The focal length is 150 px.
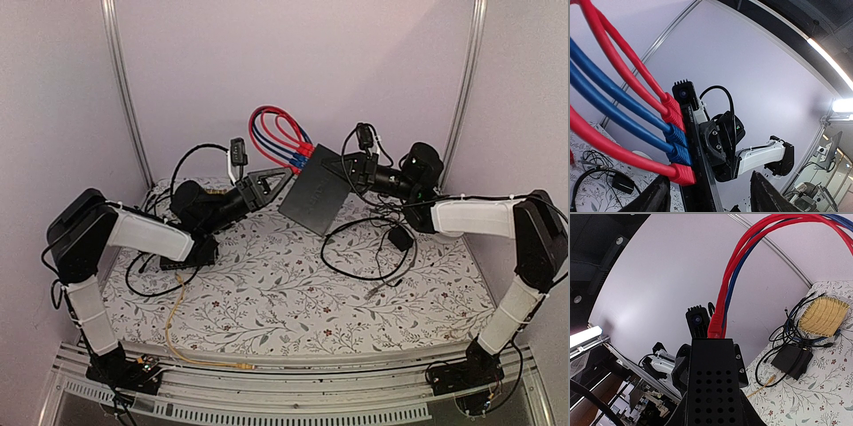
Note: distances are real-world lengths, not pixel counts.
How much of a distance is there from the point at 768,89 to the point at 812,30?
6.775ft

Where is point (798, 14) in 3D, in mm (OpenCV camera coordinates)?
(1384, -1406, 1795)

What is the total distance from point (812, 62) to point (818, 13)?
0.880 metres

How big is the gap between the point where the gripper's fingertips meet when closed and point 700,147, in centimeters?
3.4

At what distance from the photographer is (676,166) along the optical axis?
0.081 metres

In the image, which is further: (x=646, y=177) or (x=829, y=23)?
(x=829, y=23)

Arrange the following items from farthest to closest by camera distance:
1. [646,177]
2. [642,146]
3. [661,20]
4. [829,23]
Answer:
1. [829,23]
2. [642,146]
3. [661,20]
4. [646,177]

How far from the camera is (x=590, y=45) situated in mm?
375

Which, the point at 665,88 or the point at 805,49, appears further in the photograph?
the point at 805,49

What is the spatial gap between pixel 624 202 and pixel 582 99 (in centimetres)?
44.0

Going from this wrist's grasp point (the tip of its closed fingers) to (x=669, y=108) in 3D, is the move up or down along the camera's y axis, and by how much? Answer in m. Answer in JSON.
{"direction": "up", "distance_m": 0.049}

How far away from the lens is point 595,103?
0.144 feet

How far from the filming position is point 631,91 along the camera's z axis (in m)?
0.717

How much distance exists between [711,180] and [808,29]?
2.711 meters

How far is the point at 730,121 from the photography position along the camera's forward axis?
12.08 inches

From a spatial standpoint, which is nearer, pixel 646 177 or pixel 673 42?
pixel 646 177

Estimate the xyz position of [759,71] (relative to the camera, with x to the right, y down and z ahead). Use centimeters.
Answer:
(26.3, -17.4, 75.3)

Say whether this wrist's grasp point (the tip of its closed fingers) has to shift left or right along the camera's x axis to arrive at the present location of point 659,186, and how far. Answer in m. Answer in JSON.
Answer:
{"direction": "left", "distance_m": 0.029}

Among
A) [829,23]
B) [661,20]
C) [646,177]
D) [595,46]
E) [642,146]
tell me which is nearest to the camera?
[595,46]

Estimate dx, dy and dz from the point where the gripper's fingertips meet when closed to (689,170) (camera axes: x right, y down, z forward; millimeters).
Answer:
(-15, -7, 1)

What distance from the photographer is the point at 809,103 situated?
739 millimetres

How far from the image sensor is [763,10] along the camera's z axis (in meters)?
2.072

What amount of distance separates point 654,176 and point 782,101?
2.424 feet

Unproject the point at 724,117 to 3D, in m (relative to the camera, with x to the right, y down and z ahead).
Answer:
(0.030, 0.030, 0.312)

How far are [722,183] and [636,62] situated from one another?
761mm

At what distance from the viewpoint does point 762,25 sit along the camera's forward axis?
86.56 inches

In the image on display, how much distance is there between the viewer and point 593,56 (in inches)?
16.35
